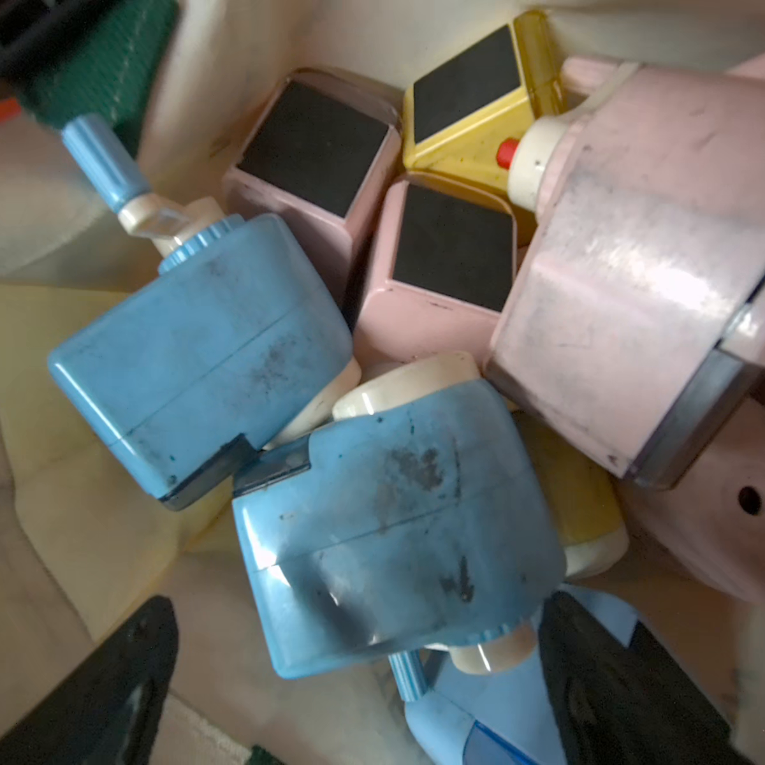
Operator: Robot, how far forward along the approach axis is the yellow pencil sharpener at (472,104) from your fingertips in cm? A rough figure will do.
Robot: 11 centimetres
Operator: Does the yellow pencil sharpener at (472,104) lie on the left-hand or right-hand side of the gripper?
Robot: right
Operator: To aim straight at the yellow pencil sharpener at (472,104), how far up or down in the gripper's frame should the gripper travel in cm? A rough figure will do.
Robot: up 10 centimetres
